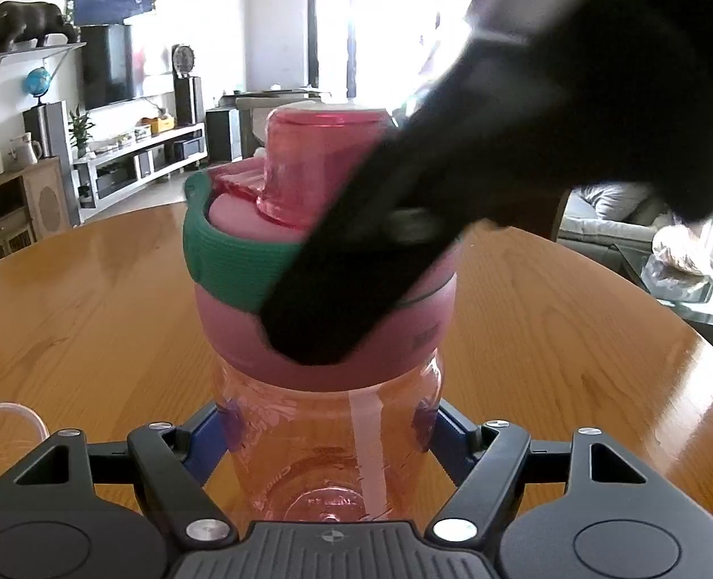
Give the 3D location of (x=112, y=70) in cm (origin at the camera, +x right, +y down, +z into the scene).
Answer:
(-231.0, -216.7, 329.2)

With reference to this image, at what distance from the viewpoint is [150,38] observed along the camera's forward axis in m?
3.60

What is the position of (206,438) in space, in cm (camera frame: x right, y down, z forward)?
(-4.0, 4.0, 10.7)

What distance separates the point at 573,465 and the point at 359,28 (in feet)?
19.37

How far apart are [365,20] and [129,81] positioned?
10.031 feet

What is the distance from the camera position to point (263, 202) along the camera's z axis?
0.259 ft

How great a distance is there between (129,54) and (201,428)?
4640 mm

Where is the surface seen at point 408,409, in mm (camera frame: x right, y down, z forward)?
(13, 30, 104)

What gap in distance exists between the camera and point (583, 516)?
0.06 metres

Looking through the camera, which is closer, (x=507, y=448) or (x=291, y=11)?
(x=507, y=448)

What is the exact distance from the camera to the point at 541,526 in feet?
0.19

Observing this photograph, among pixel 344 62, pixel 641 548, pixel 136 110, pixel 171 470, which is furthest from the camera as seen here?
pixel 344 62

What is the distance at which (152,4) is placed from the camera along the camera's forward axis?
11.457 feet

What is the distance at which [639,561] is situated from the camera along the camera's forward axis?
0.04 m

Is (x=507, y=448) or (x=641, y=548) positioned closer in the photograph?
(x=641, y=548)

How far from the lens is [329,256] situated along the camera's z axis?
7.4 centimetres

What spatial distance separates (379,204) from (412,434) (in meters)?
0.07

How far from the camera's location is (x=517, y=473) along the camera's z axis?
8.2cm

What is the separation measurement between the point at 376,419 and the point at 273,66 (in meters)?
6.12

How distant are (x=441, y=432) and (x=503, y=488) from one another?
0.145 feet

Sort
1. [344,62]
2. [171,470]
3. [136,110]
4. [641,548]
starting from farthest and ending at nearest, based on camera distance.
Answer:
1. [344,62]
2. [136,110]
3. [171,470]
4. [641,548]

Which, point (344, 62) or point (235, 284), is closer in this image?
point (235, 284)

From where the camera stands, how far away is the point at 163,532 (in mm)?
59
